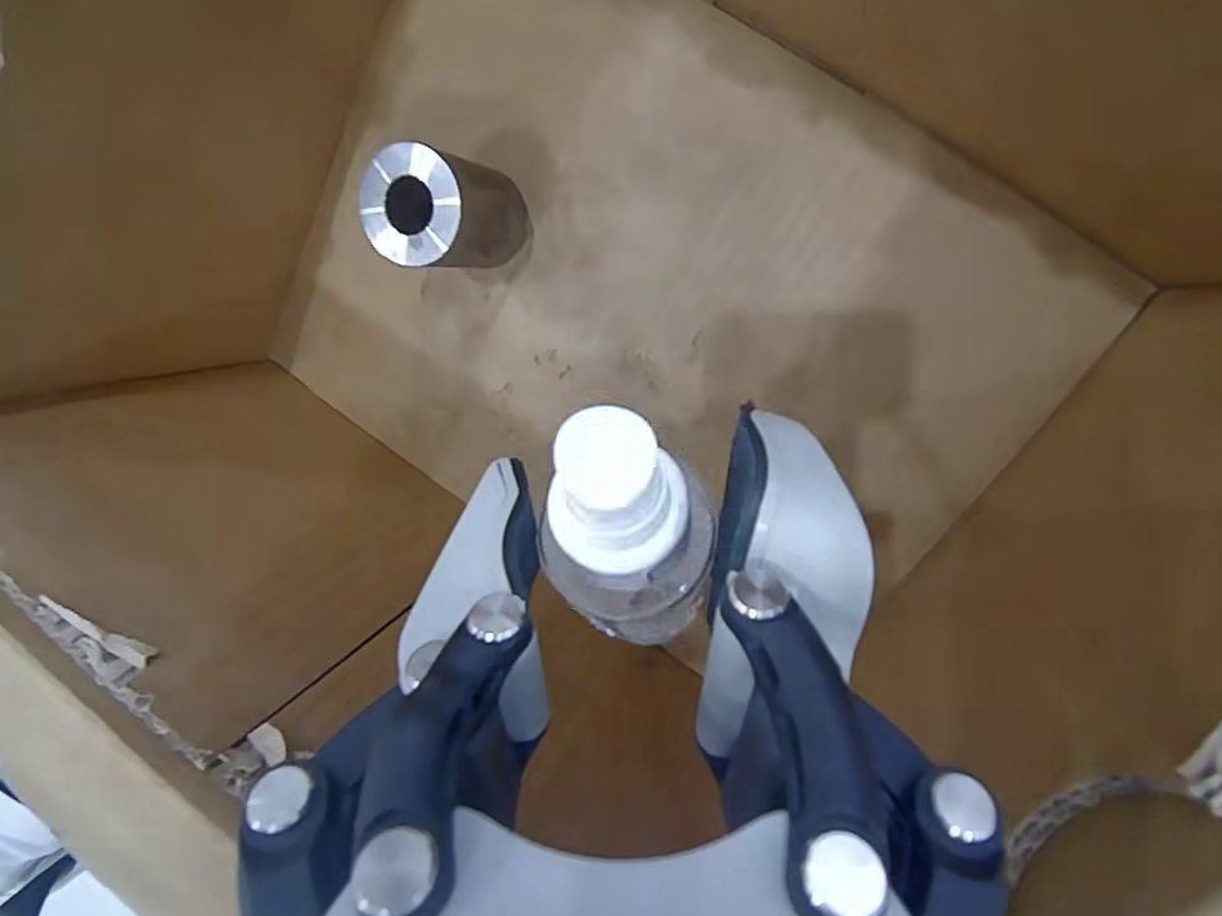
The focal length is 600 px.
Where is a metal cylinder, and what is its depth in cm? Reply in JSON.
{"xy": [430, 209], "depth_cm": 19.8}
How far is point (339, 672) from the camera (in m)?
0.173
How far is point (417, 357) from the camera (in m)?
0.260
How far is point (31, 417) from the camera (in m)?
0.184
